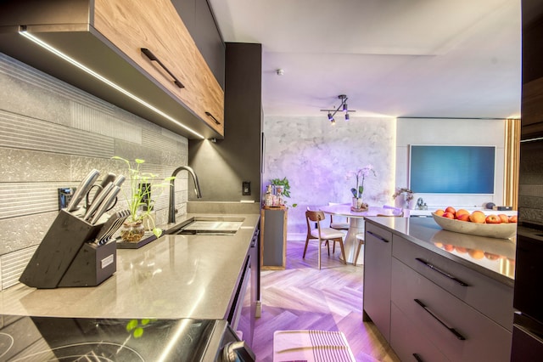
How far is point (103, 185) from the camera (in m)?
0.750
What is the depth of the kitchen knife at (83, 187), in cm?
66.1
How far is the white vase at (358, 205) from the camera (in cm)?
345.7
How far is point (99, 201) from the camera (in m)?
0.679
